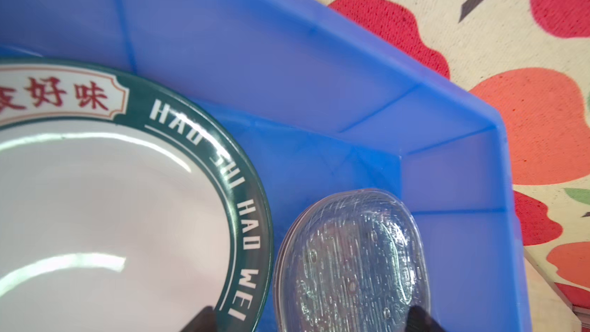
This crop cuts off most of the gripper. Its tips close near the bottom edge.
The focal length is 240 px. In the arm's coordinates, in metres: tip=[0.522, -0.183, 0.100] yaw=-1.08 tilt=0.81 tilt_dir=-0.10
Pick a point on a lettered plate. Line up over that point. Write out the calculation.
Lettered plate: at (126, 235)
Going straight down, the gripper lands at: (258, 285)
Error right in the image ~ -0.070 m
Error up in the image ~ 0.030 m
Image right, in the arm's axes = (cos(yaw), sin(yaw)) = (cos(-1.08), sin(-1.08)) = (0.471, -0.882)
Image up, in the arm's axes = (-sin(yaw), cos(yaw)) = (0.882, 0.471)
Move = error right * image right + error up * image up = -0.070 * (0.471, -0.882) + 0.030 * (0.882, 0.471) = (-0.007, 0.076) m
New position = tip + move = (0.522, -0.183) + (-0.007, 0.076) = (0.515, -0.107) m
Length of the move = sqrt((-0.007)**2 + 0.076**2) = 0.076 m
Lined up before moving (within 0.02 m)? 0.076 >= 0.02, so no
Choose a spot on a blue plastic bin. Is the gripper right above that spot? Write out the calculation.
Blue plastic bin: at (339, 116)
Going straight down, the gripper lands at: (258, 285)
Error right in the image ~ 0.055 m
Error up in the image ~ 0.111 m
Image right, in the arm's axes = (cos(yaw), sin(yaw)) = (cos(-1.08), sin(-1.08)) = (0.471, -0.882)
Image up, in the arm's axes = (-sin(yaw), cos(yaw)) = (0.882, 0.471)
Move = error right * image right + error up * image up = 0.055 * (0.471, -0.882) + 0.111 * (0.882, 0.471) = (0.124, 0.004) m
New position = tip + move = (0.522, -0.183) + (0.124, 0.004) = (0.646, -0.179) m
Length of the move = sqrt(0.124**2 + 0.004**2) = 0.124 m
Lined up (within 0.02 m)? 0.124 >= 0.02, so no
